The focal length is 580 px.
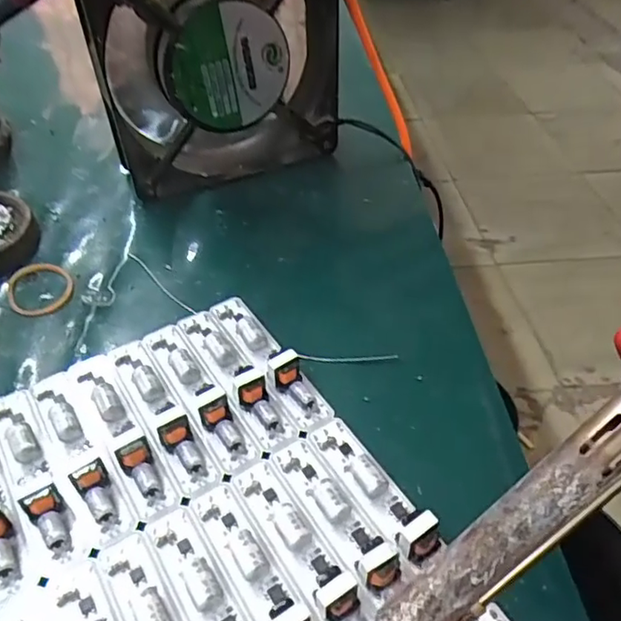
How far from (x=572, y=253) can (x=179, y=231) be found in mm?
1390

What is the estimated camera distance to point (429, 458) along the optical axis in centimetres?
19.9

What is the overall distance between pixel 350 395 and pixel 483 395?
0.050 m

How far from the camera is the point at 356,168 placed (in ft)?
1.134

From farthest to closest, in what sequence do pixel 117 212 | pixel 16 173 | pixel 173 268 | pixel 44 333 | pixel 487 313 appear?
pixel 487 313
pixel 16 173
pixel 117 212
pixel 173 268
pixel 44 333

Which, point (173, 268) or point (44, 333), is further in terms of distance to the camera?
point (173, 268)

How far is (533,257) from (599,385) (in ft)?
1.378

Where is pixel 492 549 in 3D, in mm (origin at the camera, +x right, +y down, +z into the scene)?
(42, 55, 133)

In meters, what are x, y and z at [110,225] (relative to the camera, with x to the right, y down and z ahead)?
(-0.104, -0.044, 0.305)

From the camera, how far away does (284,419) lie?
210 millimetres

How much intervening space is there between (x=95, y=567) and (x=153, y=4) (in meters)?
0.231

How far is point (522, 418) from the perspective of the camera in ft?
3.619

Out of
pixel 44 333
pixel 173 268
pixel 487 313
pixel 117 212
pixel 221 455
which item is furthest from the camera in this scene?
pixel 487 313

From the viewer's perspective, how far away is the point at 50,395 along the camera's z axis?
0.219 m

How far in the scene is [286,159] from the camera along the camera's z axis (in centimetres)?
34.3

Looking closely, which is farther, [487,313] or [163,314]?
[487,313]

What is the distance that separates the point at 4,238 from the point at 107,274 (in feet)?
0.195

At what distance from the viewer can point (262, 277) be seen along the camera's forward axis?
273 mm

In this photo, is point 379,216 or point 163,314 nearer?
point 163,314

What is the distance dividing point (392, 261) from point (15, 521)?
18.6 cm

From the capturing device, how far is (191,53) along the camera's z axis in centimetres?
28.1

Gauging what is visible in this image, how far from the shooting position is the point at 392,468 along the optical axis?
0.646 feet

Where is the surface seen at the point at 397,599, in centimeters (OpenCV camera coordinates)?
(2.1, 6.9, 13.8)
